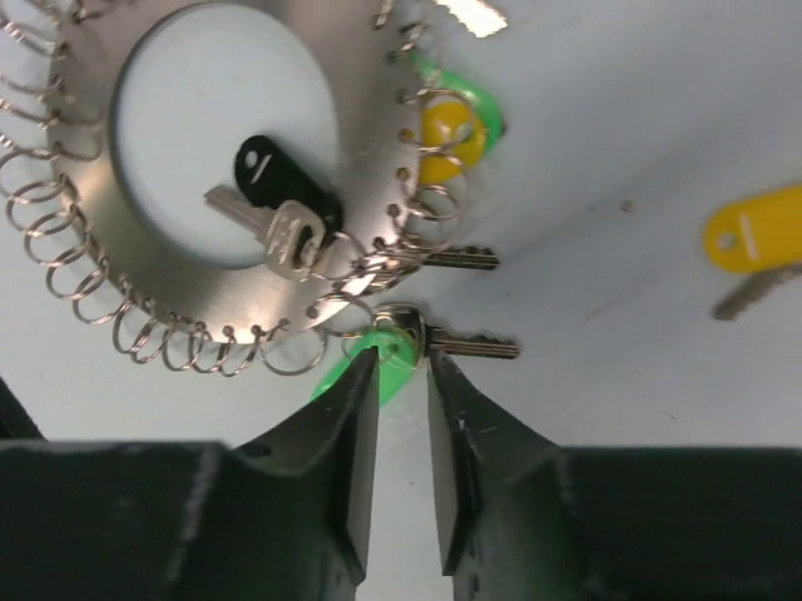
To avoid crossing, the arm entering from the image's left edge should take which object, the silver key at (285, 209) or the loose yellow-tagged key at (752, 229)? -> the silver key
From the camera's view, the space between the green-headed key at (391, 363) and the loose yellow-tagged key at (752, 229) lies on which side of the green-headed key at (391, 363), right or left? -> right
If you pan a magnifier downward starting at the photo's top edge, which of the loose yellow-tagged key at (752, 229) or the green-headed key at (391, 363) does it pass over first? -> the loose yellow-tagged key
